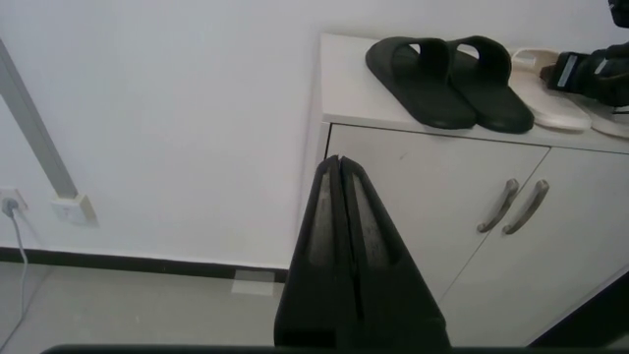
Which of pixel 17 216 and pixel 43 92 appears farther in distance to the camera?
pixel 17 216

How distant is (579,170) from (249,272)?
2.986 ft

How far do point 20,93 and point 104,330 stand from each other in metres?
0.669

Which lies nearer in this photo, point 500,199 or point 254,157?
point 500,199

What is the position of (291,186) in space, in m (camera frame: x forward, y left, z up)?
(0.819, 0.049, -0.014)

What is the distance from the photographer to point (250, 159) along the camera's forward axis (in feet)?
2.521

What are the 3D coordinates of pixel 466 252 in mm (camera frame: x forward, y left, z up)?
(516, -256, -117)

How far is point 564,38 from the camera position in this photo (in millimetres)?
618

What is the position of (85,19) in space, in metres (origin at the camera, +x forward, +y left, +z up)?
(0.578, 0.410, 0.296)

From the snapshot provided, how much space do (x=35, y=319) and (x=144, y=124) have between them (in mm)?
707

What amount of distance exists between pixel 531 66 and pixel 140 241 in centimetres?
104.4

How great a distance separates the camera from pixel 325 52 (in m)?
0.494

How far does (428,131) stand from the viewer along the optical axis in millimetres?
361

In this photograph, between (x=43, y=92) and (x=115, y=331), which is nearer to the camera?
(x=43, y=92)

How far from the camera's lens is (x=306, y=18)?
58.2 cm

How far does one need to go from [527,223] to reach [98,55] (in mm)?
814

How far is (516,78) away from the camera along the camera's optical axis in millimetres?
468

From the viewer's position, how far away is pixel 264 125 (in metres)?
0.708

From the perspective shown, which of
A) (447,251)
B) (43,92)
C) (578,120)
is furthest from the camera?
(43,92)

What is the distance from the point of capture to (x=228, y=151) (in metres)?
0.754

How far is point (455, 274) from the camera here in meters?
0.559

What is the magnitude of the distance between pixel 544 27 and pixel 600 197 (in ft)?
1.185

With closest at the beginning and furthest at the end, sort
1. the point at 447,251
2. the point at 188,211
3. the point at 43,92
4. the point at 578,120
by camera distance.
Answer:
the point at 578,120, the point at 447,251, the point at 43,92, the point at 188,211
